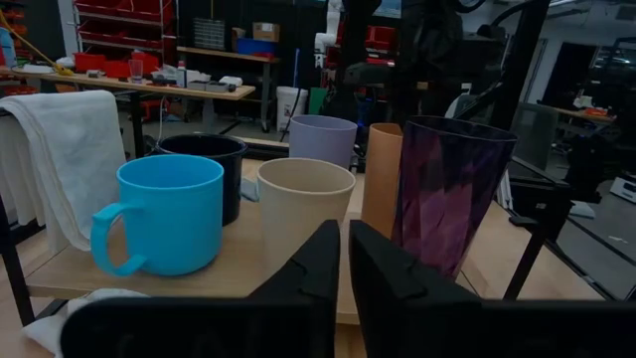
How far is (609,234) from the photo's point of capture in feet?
9.16

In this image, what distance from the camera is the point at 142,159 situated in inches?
11.55

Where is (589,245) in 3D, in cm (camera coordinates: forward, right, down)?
(259.9, 220.6, 51.5)

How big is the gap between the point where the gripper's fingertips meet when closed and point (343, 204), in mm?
143

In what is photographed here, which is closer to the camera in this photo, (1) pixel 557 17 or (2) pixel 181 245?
(2) pixel 181 245

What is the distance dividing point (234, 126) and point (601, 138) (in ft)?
15.53

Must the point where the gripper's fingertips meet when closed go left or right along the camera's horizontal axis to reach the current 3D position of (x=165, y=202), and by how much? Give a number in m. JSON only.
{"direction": "left", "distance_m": 0.131}

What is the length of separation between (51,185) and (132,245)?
0.08m

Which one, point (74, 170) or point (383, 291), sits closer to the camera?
point (383, 291)

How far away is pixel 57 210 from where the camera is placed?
0.853 feet

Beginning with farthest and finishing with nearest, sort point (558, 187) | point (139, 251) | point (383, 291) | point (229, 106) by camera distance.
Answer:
point (229, 106)
point (139, 251)
point (558, 187)
point (383, 291)

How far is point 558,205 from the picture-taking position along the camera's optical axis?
24.7 cm

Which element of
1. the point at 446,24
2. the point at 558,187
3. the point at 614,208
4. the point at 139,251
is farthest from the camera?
the point at 614,208

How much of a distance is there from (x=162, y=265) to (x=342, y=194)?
0.555 ft

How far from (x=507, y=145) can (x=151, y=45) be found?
18.912 ft

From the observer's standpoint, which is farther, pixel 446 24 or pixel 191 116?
pixel 191 116

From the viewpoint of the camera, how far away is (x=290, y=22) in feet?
16.41

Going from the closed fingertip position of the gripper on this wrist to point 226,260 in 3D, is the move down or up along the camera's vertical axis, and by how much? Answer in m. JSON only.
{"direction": "down", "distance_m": 0.060}

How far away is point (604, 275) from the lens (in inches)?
86.04

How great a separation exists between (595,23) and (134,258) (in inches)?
251.32

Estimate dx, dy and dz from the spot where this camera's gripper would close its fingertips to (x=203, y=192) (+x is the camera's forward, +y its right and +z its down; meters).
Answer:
(0.159, -0.107, -0.010)

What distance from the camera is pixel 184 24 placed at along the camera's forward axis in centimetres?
497.1

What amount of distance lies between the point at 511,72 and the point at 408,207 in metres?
0.56

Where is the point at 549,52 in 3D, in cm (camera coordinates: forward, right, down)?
(484.9, 349.3, -197.9)

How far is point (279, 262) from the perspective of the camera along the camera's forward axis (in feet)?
0.87

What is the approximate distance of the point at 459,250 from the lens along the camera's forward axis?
0.28 metres

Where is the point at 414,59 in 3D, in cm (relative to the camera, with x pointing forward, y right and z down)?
(35.5, 10.5, -13.6)
